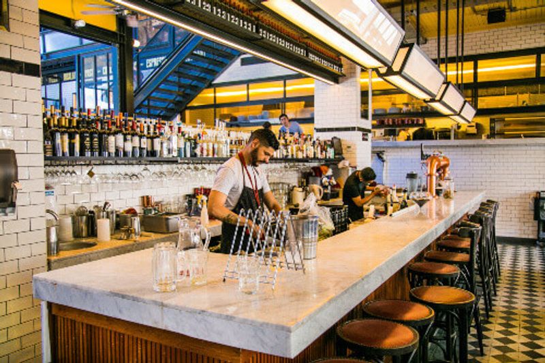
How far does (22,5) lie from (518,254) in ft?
27.5

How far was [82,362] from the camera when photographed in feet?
7.32

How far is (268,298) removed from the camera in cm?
180

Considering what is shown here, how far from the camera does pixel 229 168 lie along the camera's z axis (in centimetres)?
335

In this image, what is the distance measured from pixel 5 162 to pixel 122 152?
1.53 metres

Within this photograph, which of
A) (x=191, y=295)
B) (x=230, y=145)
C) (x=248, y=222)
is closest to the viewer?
(x=191, y=295)

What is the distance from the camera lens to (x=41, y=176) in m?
3.43

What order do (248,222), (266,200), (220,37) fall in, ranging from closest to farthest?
(248,222) < (266,200) < (220,37)

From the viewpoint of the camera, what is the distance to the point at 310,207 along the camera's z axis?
10.5 feet

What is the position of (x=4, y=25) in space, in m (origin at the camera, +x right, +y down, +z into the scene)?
(-1.81, -1.05, 3.11)

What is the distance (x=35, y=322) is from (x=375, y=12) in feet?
10.5

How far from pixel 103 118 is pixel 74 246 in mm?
1173

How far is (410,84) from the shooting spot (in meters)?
4.58

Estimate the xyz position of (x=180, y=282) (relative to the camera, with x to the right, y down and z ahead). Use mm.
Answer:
(-405, 443, 2020)

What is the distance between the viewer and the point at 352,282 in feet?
6.64

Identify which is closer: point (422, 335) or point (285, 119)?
point (422, 335)

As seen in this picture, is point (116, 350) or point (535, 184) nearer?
point (116, 350)

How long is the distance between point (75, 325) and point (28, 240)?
4.59 ft

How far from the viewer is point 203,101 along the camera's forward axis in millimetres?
13844

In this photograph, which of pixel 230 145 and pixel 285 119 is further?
pixel 285 119

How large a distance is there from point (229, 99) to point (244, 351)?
41.3ft

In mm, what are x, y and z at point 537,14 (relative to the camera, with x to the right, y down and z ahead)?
(5113, -3225, 8883)

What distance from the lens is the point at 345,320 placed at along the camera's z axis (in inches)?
104
